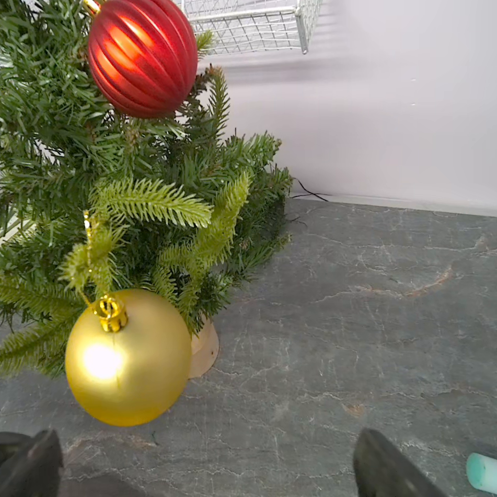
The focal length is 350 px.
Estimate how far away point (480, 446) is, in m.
0.33
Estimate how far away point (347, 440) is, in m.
0.36
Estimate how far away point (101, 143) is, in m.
0.24
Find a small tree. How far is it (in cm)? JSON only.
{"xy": [134, 202], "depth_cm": 19.9}
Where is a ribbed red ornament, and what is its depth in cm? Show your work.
Position in the image: (144, 49)
Opposite edges: (89, 52), (197, 52)
Apparent span = 197 - 89 = 108 px
True span ~ 5.3 cm
Depth = focal length * true span / apparent span = 350 * 5.3 / 108 = 17.2 cm
